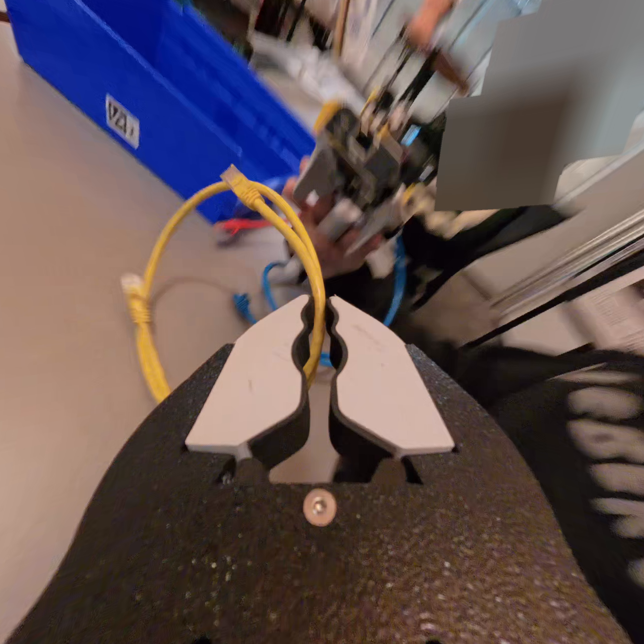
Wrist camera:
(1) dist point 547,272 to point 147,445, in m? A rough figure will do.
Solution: 4.22 m
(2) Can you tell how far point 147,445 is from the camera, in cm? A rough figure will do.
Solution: 6 cm
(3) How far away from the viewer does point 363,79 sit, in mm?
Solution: 4286 mm
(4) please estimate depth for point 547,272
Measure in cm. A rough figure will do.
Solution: 322 cm
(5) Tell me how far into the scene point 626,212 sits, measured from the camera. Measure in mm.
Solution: 2718 mm
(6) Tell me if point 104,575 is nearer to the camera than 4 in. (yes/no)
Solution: Yes
